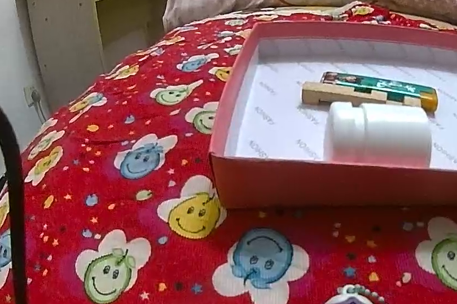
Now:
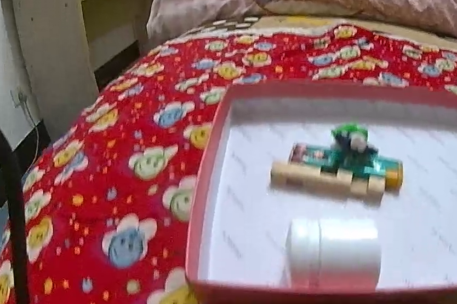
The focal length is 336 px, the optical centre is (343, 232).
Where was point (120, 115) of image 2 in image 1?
[142, 68]
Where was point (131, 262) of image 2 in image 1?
[145, 173]
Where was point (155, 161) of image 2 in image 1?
[178, 93]
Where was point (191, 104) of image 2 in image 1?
[215, 54]
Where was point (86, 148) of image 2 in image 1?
[105, 92]
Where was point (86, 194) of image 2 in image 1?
[102, 124]
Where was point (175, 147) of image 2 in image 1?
[199, 81]
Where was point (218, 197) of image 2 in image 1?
[245, 114]
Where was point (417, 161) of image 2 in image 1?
[449, 94]
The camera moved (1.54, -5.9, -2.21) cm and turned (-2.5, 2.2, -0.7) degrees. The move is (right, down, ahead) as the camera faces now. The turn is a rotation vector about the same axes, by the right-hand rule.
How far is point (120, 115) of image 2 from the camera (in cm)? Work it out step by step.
In image 1: (142, 68)
Lens distortion: too large to triangulate
Depth by eye ≈ 26.5 cm
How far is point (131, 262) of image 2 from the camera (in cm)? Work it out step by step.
In image 1: (145, 173)
Lens distortion: too large to triangulate
Depth by eye ≈ 17.6 cm
